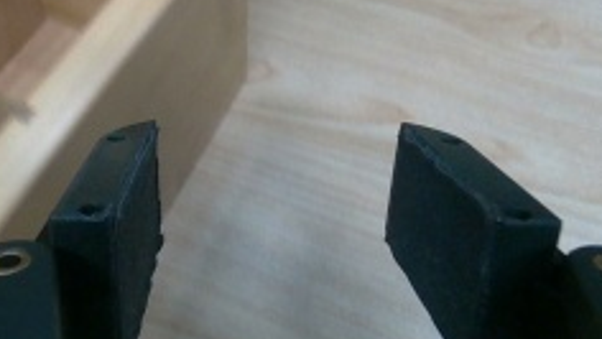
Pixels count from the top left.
<question>Which of the spot at (16, 29) or the spot at (126, 75) is the shorter distance from the camera?</question>
<answer>the spot at (126, 75)</answer>
<question>Which of the spot at (258, 70) or the spot at (547, 223) is the shorter distance from the camera?</question>
<answer>the spot at (547, 223)</answer>
<question>Which of the spot at (202, 42) or the spot at (483, 240) is the shorter distance from the camera?</question>
<answer>the spot at (483, 240)</answer>
